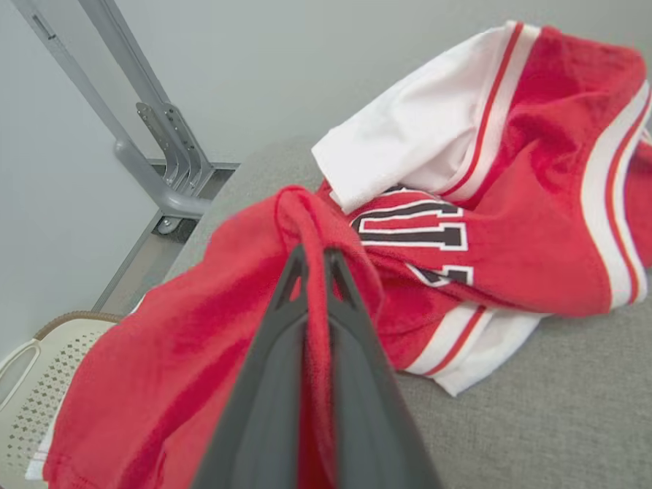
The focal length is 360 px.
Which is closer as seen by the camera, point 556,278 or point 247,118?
point 556,278

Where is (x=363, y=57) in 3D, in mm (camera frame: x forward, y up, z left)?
(452, 240, -49)

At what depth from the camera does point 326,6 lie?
0.404m

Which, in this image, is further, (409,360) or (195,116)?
(195,116)

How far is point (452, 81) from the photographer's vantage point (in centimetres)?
17.9

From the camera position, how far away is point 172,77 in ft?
1.751

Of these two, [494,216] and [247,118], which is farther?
[247,118]

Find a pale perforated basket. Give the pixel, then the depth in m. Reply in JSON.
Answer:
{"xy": [21, 395], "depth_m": 0.458}

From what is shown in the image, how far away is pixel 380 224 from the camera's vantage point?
0.172m

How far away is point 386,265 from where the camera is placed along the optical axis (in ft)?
0.529

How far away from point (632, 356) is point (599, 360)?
15 millimetres

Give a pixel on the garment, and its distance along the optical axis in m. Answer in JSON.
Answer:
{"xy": [531, 206], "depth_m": 0.153}

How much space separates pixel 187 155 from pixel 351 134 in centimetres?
57.1

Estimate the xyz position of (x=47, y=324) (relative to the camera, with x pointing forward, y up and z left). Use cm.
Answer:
(50.5, -12.2, 42.1)

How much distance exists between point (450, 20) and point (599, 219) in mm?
337

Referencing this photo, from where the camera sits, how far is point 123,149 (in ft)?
1.896

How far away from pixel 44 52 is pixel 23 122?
0.101 metres

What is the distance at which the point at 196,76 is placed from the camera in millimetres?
526

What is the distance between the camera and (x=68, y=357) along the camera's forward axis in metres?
0.500
